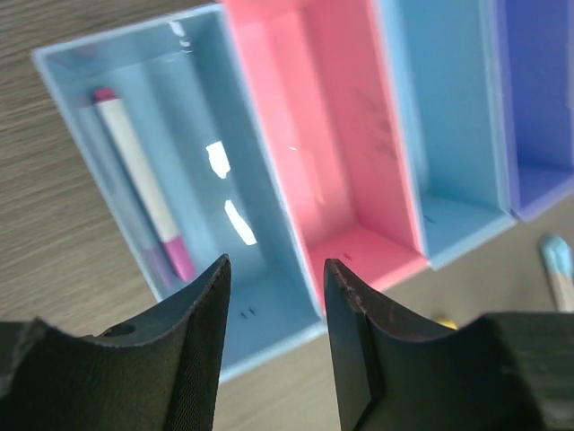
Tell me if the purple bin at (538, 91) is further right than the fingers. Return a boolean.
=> True
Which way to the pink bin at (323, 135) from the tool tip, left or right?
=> Right.
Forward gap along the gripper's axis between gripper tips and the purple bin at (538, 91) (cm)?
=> 15.2 centimeters.
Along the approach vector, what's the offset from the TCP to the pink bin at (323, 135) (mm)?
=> 124 millimeters.
